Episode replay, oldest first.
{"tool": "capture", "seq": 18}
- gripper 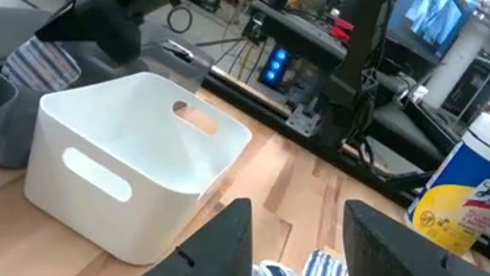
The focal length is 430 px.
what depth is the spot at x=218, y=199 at 469 mm
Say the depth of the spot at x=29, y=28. 467 mm
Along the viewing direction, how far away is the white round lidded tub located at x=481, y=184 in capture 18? 578 mm
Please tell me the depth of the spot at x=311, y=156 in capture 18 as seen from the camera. 722 mm
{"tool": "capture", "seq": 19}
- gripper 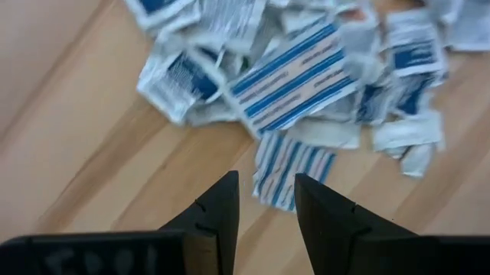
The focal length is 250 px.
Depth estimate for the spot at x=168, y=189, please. 202 mm
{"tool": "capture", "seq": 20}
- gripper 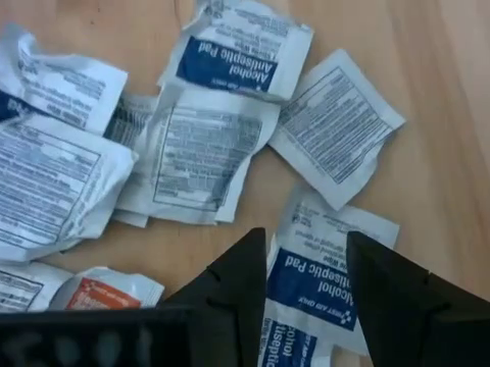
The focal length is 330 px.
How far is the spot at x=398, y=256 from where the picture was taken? 82 mm
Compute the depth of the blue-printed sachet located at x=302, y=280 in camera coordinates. 119 mm
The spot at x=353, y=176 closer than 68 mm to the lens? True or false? False
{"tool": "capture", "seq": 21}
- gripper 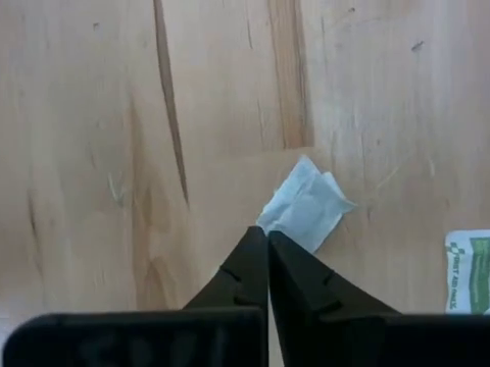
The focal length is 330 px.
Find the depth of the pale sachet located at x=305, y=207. 105 mm
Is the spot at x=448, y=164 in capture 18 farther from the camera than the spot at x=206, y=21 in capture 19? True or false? True
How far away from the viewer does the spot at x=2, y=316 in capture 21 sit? 111 mm
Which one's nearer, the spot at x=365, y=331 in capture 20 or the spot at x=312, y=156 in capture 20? The spot at x=365, y=331 in capture 20
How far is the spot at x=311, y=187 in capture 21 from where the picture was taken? 104 mm
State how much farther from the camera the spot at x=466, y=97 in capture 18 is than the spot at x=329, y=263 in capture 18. 3590 mm
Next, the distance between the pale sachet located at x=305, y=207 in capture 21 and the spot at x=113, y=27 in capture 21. 81 mm
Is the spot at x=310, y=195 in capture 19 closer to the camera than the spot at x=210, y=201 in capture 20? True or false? True
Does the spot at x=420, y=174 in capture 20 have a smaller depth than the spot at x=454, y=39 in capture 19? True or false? True
